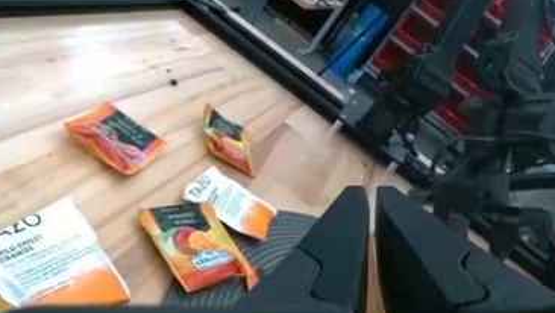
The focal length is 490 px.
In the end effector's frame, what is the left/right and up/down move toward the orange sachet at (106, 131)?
Left 19.3cm and down 8.6cm.

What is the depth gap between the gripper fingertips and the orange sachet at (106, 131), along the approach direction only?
28.0cm.

